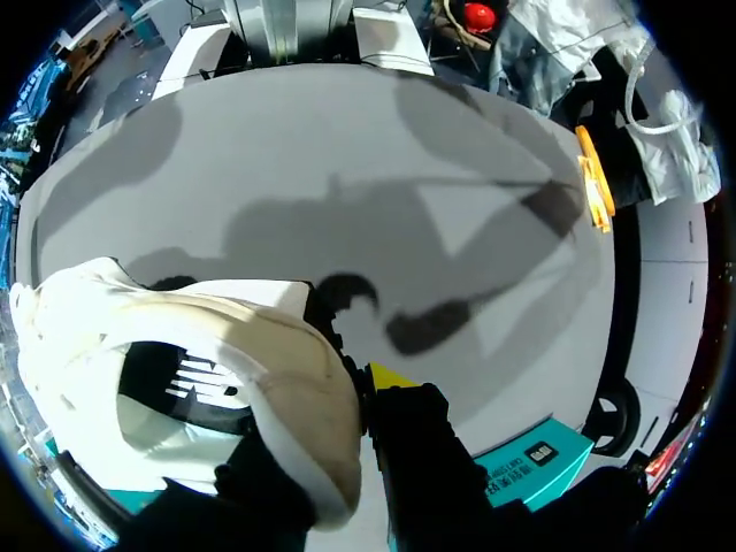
When you look at this picture and think about how far things are from the camera, which would you say is nearer, the spot at 529,109 or the spot at 179,184? Answer in a sentence. Comparing the spot at 529,109 and the spot at 179,184, the smaller distance from the camera belongs to the spot at 179,184.
When you look at this picture and think about how far things are from the camera, which would you say is nearer, the spot at 542,354 or the spot at 229,105? Answer in a sentence. Comparing the spot at 542,354 and the spot at 229,105, the smaller distance from the camera belongs to the spot at 229,105.
The spot at 357,330 is how far from the camera in inches? Round it. Answer in a sentence. The distance between the lens and the spot at 357,330 is 10 inches.
Could you estimate how far the spot at 374,260 is from the camera in inches? Round it. Answer in a sentence. Along the camera's viewing axis, the spot at 374,260 is 10 inches out.
Find the depth of the spot at 284,239. (in inches) Round it. Answer in a sentence. Seen from the camera, the spot at 284,239 lies at a depth of 9 inches.
